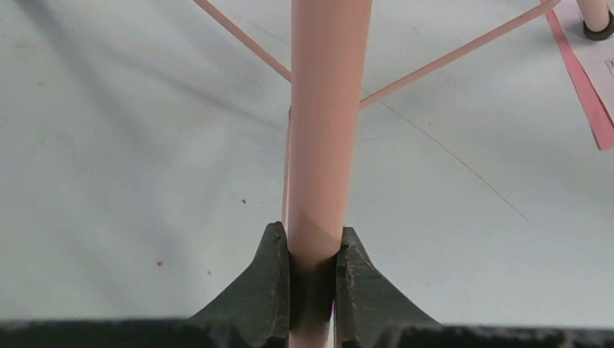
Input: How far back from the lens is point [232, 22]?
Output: 321 mm
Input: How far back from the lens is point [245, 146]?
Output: 308 mm
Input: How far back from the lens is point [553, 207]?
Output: 305 mm
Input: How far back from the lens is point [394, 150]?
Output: 309 mm
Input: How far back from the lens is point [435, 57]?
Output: 320 mm
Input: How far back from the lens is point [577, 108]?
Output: 316 mm
